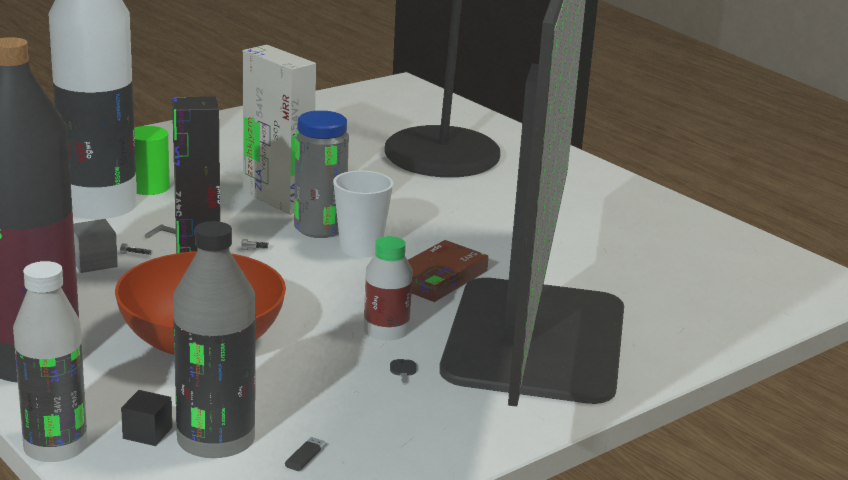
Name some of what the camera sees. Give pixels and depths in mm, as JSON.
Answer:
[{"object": "plug", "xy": [304, 454], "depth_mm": 1174}, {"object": "box", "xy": [273, 121], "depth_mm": 1609}]

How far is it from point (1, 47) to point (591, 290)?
658mm

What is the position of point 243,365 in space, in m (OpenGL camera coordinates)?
(-0.151, -0.105, -1.150)

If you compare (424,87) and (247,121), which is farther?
(424,87)

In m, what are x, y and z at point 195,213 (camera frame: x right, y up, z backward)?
(-0.238, 0.028, -1.434)

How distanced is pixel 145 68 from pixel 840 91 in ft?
8.280

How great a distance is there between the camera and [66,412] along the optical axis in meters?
1.142

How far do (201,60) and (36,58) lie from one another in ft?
1.931

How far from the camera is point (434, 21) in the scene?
11.291 feet

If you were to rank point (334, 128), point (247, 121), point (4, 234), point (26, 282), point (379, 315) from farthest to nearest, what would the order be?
point (247, 121), point (334, 128), point (379, 315), point (4, 234), point (26, 282)

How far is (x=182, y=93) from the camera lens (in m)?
4.716

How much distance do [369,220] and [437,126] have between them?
0.398m

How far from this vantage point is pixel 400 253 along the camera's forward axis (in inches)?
53.04

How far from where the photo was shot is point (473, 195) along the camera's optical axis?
1719mm

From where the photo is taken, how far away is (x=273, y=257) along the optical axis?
1.531m

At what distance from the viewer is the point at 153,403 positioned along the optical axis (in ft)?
3.899

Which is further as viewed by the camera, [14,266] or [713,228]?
[713,228]

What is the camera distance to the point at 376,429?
4.028ft
